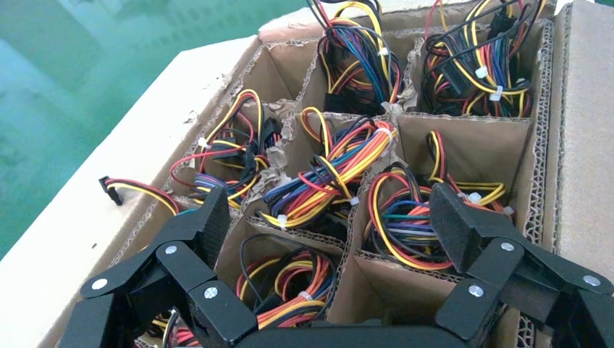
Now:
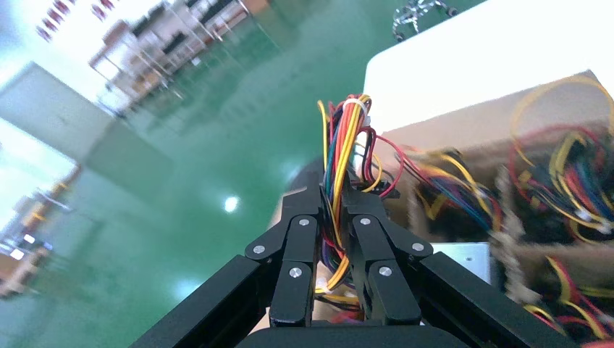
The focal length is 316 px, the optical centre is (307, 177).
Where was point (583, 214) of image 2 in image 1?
[484, 70]
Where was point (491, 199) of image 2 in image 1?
[398, 66]
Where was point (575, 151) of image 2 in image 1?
[501, 26]
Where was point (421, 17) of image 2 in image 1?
out of view
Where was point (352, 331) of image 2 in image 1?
on the gripper
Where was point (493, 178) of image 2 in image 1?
[408, 54]
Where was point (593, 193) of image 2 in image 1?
[502, 67]
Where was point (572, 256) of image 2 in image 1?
[458, 133]
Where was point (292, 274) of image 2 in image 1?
on the gripper
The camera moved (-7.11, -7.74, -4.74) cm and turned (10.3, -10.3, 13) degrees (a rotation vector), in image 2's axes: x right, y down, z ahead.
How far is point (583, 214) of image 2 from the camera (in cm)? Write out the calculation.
In image 1: (484, 70)
Lens distortion: small
Without the rotation = (484, 70) rotated by (-10.3, 10.3, -13) degrees = (528, 76)
Parallax in y = 76 − 214 = -138 px
Pixels from centre = 76 − 177 = -101 px
Depth = (focal length × move down − pixels from centre × move ahead) / parallax = (316 × (-7.74) − (-101) × (-4.74)) / (-138) = (-2445.84 − 478.74) / (-138) = -2924.58 / (-138) = 21.2 cm
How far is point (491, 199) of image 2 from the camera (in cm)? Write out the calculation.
In image 1: (398, 66)
Lens distortion: small
Without the rotation = (398, 66) rotated by (-10.3, 10.3, -13) degrees = (434, 98)
Parallax in y = 98 − 199 = -101 px
Pixels from centre = 98 − 177 = -79 px
Depth = (focal length × move down − pixels from centre × move ahead) / parallax = (316 × (-7.74) − (-79) × (-4.74)) / (-101) = (-2445.84 − 374.46) / (-101) = -2820.3 / (-101) = 27.9 cm
